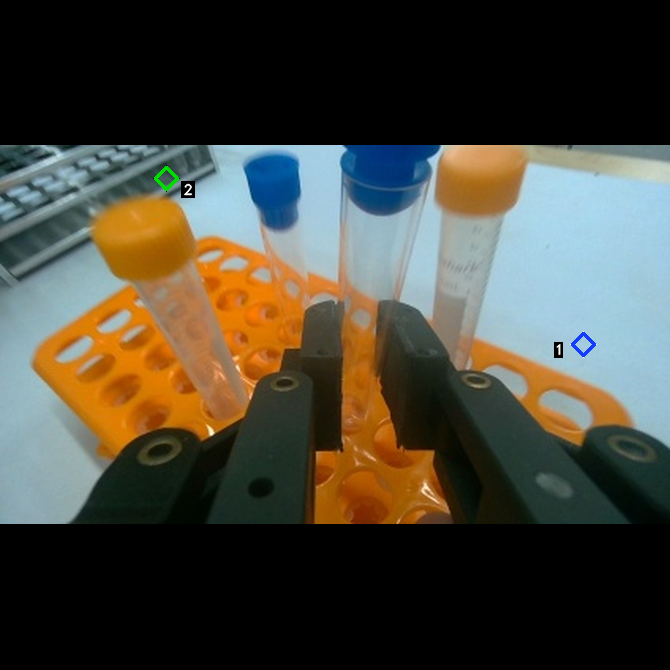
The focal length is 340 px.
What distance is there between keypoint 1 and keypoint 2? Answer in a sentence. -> The actual distance between keypoint 1 and keypoint 2 is close to 16.2 in.
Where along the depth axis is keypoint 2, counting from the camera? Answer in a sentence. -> Keypoint 2 appears at a camera distance of 14.7 in.
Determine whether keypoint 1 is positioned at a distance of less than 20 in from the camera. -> Yes.
